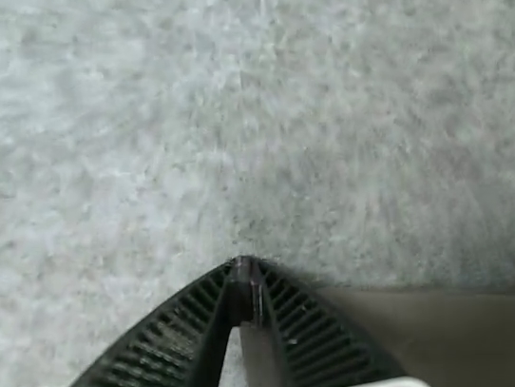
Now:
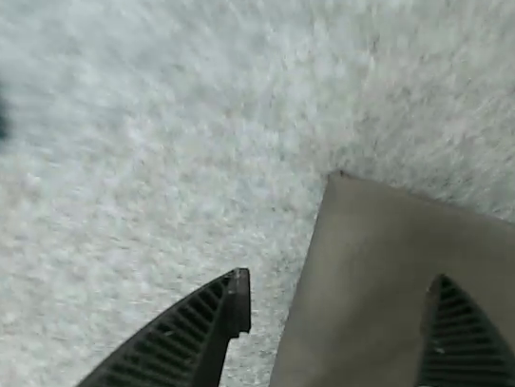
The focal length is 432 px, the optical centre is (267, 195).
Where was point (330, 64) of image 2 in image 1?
[181, 178]
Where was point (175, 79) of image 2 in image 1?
[15, 259]
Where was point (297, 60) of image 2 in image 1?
[142, 187]
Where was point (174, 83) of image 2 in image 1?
[16, 263]
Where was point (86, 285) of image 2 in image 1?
out of view
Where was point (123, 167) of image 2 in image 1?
[0, 378]
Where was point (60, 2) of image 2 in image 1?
out of view
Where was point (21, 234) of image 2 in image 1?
out of view
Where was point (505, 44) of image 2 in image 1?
[375, 80]
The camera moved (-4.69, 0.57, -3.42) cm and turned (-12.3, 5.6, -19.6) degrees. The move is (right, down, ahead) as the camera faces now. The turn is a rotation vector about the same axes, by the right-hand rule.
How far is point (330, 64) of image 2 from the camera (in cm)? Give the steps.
Same point in image 1: (181, 178)
Lens distortion: small
Without the rotation = (181, 178) rotated by (12.3, -5.6, 19.6) degrees = (160, 45)
Parallax in x = 160 - 330 = -170 px
Pixels from centre = 160 - 267 = -107 px
Depth = (focal length * move right - pixels from centre * move ahead) / parallax = (432 * (-4.69) - (-107) * (-3.42)) / (-170) = (-2026.08 - 365.94) / (-170) = -2392.02 / (-170) = 14.1 cm
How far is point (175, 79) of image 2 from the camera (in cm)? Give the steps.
Same point in image 1: (15, 259)
Lens distortion: small
Without the rotation = (15, 259) rotated by (12.3, -5.6, 19.6) degrees = (-40, 66)
Parallax in x = -40 - 175 = -215 px
Pixels from centre = -40 - 267 = -307 px
Depth = (focal length * move right - pixels from centre * move ahead) / parallax = (432 * (-4.69) - (-307) * (-3.42)) / (-215) = (-2026.08 - 1049.94) / (-215) = -3076.02 / (-215) = 14.3 cm
